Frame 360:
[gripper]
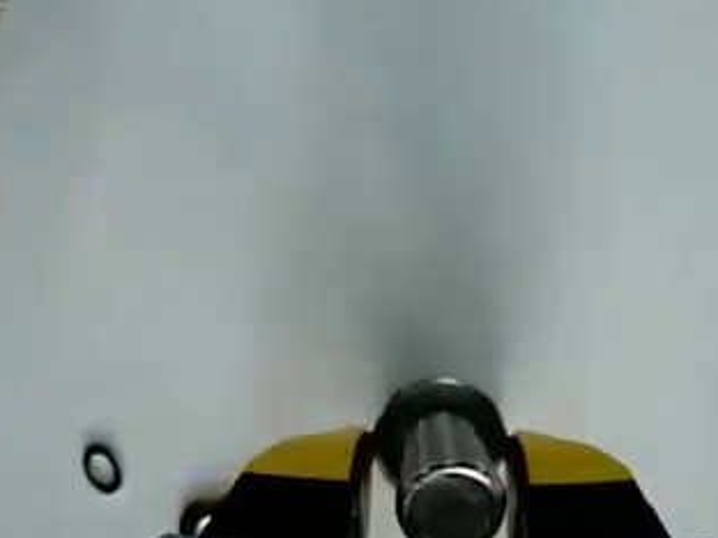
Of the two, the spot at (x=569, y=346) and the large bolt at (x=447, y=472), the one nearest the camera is the large bolt at (x=447, y=472).
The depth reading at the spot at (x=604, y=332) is one hundred thirty-four millimetres.
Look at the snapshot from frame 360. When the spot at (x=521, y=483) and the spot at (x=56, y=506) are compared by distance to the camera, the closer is the spot at (x=521, y=483).
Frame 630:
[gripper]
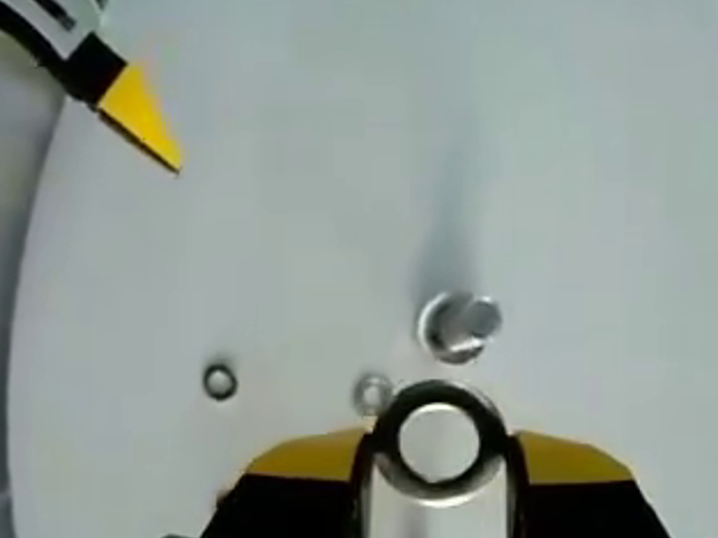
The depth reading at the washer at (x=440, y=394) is one hundred twenty-six millimetres.
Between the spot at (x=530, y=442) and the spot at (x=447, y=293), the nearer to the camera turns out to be the spot at (x=530, y=442).
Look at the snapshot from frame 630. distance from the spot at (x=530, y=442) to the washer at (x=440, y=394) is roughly thirty-two millimetres
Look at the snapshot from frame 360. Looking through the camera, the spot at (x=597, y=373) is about one hundred thirty-three millimetres away.
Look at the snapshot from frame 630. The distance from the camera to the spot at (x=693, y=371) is two hundred forty-one millimetres.
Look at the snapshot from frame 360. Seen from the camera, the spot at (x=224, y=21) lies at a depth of one hundred sixty-eight millimetres.
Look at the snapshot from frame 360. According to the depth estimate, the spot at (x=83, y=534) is one hundred forty-six millimetres from the camera.
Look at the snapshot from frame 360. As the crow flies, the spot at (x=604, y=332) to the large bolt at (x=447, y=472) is eighty-six millimetres.
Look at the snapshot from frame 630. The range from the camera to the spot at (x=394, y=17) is two hundred eighty-nine millimetres.
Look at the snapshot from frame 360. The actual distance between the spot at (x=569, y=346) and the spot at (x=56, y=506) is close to one hundred ninety-seven millimetres.
